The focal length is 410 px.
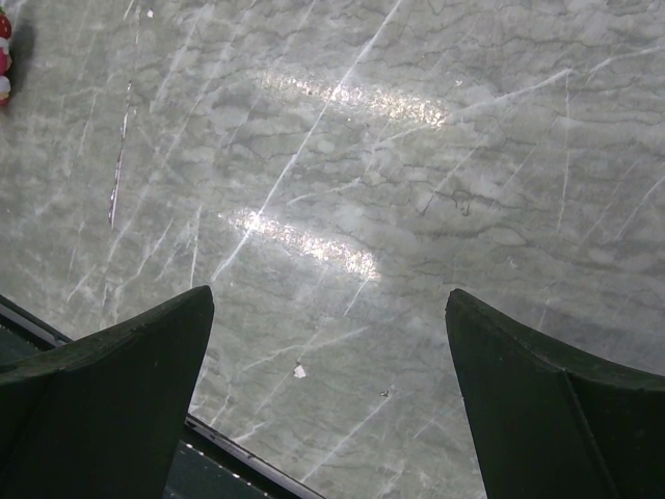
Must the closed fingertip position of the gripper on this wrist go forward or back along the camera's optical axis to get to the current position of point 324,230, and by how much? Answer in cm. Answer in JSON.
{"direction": "forward", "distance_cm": 8.0}

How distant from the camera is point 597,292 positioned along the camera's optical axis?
18.0cm

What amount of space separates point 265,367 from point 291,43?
19.2 cm

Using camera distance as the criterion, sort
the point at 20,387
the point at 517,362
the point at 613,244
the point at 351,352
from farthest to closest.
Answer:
the point at 351,352 → the point at 613,244 → the point at 517,362 → the point at 20,387

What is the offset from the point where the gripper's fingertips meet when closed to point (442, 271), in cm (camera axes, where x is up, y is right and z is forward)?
(0.6, 5.6, 5.7)

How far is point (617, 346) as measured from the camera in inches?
7.07

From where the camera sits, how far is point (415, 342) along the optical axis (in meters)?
0.217

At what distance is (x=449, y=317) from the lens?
144mm

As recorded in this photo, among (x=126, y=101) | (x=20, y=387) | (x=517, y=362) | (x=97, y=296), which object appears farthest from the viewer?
(x=97, y=296)

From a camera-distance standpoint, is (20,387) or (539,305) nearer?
(20,387)

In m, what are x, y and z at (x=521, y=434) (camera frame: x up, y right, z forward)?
(-0.040, 0.038, 0.086)

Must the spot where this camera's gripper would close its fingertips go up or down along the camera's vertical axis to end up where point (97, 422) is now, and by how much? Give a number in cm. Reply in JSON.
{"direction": "down", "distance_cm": 1.7}

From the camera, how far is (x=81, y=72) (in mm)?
289

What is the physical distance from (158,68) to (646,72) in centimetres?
26.4

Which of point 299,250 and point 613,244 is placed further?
point 299,250

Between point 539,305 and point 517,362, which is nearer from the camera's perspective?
point 517,362

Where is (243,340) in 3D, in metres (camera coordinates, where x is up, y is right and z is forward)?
(-0.060, -0.062, 0.262)

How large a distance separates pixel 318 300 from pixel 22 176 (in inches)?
11.02

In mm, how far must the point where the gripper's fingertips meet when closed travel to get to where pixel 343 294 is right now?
81

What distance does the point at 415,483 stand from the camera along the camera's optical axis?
0.746 ft

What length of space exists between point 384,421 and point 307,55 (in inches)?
8.13

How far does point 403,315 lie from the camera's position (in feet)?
0.712

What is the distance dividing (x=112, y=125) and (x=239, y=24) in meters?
0.121

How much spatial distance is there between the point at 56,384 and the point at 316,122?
0.596 ft

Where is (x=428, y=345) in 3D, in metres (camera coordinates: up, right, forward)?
(-0.051, 0.046, 0.214)

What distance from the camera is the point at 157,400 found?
0.107 m

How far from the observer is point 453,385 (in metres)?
0.212
